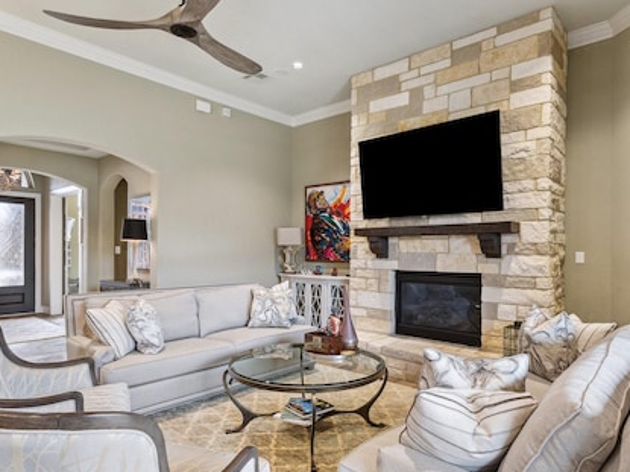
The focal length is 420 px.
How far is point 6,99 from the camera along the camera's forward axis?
3.77 meters

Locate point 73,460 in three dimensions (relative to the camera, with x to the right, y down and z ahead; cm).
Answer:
(-47, 44, 81)

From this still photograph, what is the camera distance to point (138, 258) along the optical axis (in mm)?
6511

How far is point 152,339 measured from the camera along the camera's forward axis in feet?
10.7

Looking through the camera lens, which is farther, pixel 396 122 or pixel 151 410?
pixel 396 122

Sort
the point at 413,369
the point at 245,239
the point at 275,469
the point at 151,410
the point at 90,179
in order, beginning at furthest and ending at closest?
the point at 90,179
the point at 245,239
the point at 413,369
the point at 151,410
the point at 275,469

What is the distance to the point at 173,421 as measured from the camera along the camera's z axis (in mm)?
3024

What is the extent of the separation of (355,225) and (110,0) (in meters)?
3.13

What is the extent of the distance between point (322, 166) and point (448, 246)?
7.99ft

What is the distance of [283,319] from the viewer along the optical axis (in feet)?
14.0

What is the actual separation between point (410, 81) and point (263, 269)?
10.3ft

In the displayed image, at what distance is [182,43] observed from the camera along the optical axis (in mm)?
4158

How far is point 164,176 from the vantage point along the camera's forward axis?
4884 mm

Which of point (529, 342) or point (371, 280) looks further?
point (371, 280)

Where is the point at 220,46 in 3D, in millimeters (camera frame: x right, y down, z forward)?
(-593, -1191, 2701)

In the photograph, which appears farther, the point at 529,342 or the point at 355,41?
the point at 355,41

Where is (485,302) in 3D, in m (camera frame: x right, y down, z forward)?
(1.57, 0.62, 3.91)

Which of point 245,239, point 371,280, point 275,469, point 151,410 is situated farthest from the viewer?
point 245,239

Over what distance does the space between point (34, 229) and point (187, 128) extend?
4.90 m

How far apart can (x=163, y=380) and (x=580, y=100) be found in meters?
4.37

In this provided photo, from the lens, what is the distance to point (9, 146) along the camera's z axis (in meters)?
6.19

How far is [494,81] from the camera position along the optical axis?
3.89 metres

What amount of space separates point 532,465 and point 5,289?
9.01 meters
